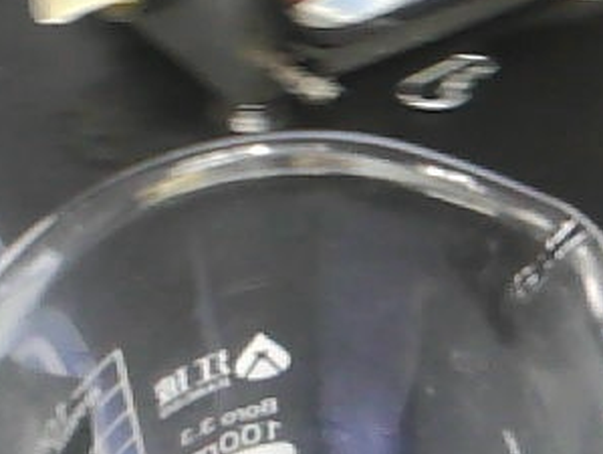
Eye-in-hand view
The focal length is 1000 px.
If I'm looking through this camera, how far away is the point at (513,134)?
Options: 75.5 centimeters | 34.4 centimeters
75.5 centimeters
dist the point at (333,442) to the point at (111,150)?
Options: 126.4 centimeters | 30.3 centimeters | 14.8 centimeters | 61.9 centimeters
61.9 centimeters
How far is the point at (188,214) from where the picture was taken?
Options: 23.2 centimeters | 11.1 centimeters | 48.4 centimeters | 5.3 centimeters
11.1 centimeters
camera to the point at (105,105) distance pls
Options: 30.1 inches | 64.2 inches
30.1 inches
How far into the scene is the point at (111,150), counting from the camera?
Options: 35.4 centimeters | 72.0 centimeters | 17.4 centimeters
72.0 centimeters
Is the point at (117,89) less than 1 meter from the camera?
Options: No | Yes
Yes
